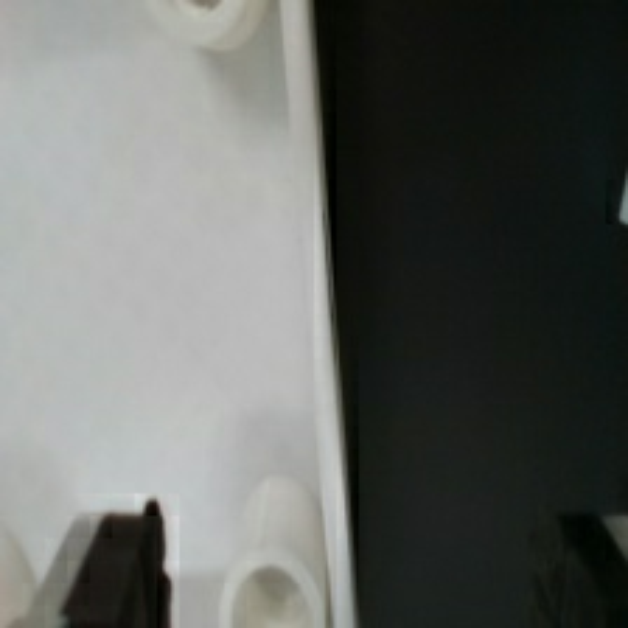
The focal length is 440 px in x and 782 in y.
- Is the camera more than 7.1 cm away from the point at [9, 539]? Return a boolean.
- true
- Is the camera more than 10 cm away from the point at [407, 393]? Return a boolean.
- true
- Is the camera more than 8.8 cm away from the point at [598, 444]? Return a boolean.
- true
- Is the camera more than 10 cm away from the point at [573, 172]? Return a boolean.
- true
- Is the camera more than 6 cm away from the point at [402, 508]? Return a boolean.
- true
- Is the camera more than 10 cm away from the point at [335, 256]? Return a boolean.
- true
